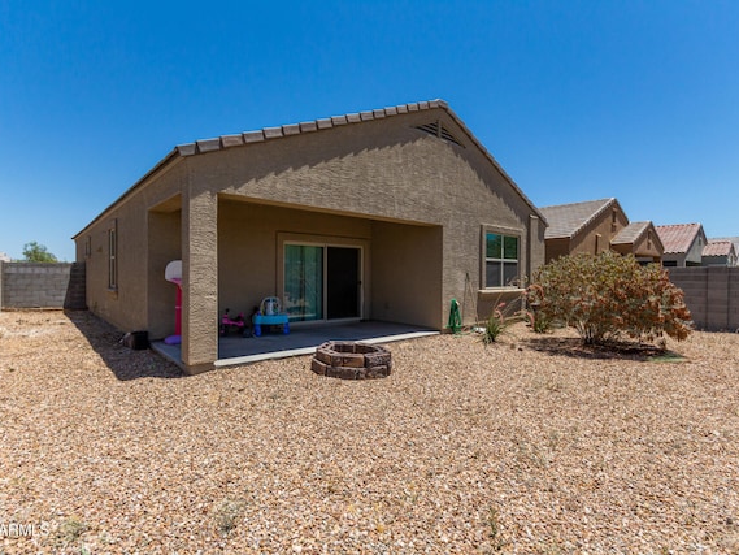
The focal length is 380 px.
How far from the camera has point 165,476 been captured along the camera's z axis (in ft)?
10.5

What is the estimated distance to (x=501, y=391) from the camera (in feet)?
18.3

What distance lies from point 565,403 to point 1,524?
5.69 metres

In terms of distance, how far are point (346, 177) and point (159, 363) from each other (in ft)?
16.4

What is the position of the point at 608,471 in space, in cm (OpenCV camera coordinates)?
(211, 171, 335)

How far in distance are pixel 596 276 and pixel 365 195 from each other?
5.45 meters

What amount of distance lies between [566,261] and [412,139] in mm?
4839

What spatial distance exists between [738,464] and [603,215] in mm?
17391

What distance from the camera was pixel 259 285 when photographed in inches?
387

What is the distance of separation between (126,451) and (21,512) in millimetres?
954

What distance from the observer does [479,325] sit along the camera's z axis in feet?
36.8

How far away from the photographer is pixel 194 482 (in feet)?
10.2

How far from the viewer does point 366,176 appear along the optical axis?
8296 mm

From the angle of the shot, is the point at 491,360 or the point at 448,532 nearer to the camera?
the point at 448,532

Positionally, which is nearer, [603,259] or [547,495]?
[547,495]

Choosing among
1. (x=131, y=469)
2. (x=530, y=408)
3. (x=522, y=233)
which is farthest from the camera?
(x=522, y=233)

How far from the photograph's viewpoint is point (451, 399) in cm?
523

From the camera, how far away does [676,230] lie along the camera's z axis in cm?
2652

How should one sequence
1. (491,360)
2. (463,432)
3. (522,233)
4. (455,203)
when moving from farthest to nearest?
1. (522,233)
2. (455,203)
3. (491,360)
4. (463,432)

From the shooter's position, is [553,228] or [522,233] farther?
[553,228]

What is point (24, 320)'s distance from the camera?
13.3m

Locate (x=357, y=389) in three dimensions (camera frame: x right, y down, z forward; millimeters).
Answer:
(-172, 1636, 5605)

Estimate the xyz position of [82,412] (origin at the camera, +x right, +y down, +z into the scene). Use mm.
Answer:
(-3476, 1632, 4648)
